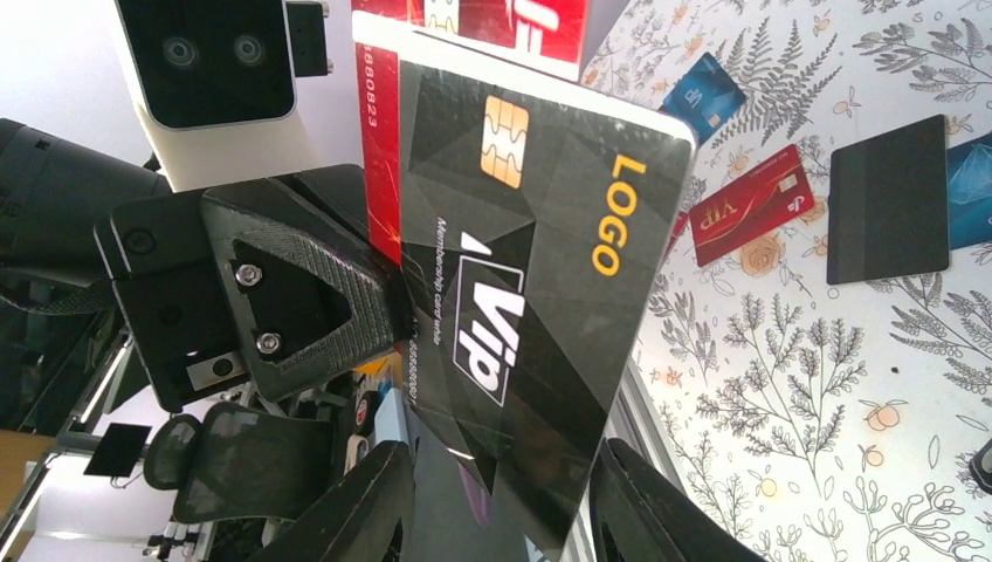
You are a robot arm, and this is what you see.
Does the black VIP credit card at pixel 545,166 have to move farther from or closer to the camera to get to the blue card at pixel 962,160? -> Farther
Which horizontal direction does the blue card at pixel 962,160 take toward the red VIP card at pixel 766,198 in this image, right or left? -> Left
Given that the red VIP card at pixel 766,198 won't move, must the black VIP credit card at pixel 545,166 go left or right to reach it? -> Right
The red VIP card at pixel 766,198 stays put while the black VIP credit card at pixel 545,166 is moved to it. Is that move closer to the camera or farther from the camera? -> Farther
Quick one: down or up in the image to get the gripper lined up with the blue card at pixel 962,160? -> Up
